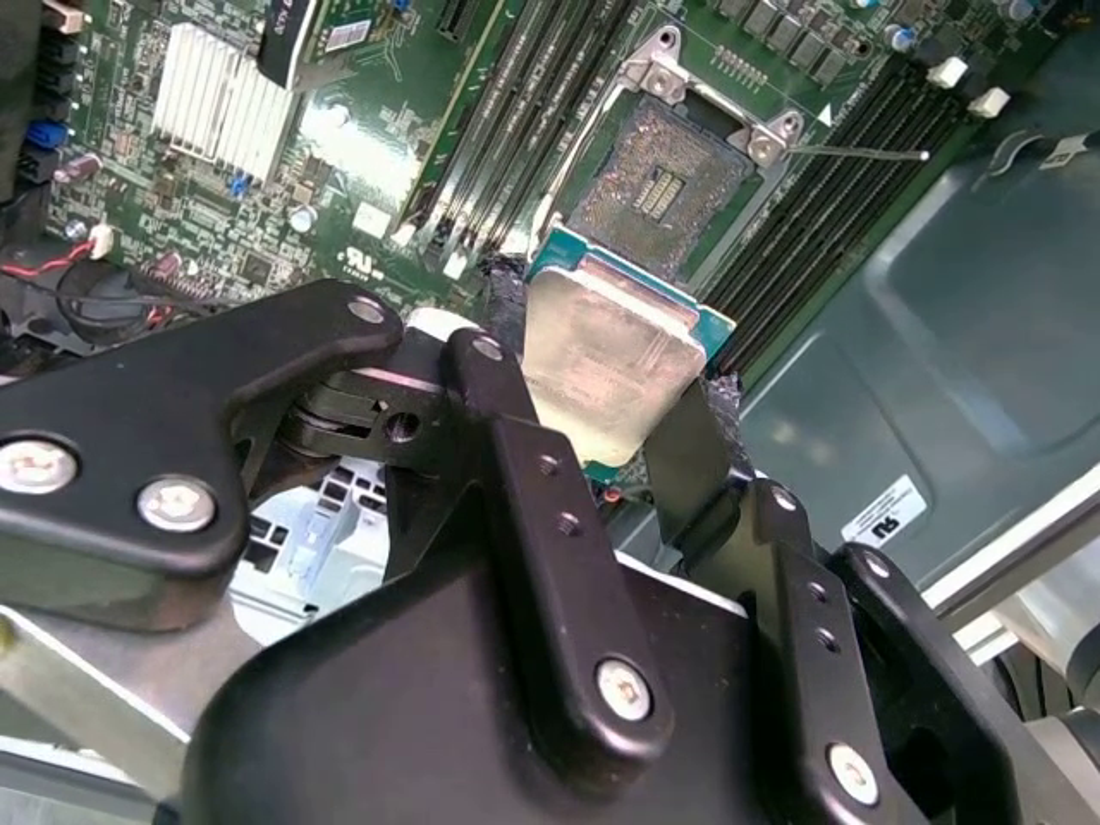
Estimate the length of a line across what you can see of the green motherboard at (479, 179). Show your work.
True span ≈ 33.5 cm
Edges: (88, 179), (932, 179)
Span in pixels = 932 − 88 = 844 px
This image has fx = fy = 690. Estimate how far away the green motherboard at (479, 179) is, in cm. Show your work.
Depth = focal length × true span ÷ span in pixels = 690 × 33.5 ÷ 844 = 27.4 cm
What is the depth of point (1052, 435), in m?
0.18
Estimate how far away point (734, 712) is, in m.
0.08
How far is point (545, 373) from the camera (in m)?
0.15
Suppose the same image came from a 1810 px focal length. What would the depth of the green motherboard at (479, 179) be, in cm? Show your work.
Depth = focal length × true span ÷ span in pixels = 1810 × 33.5 ÷ 844 = 71.8 cm
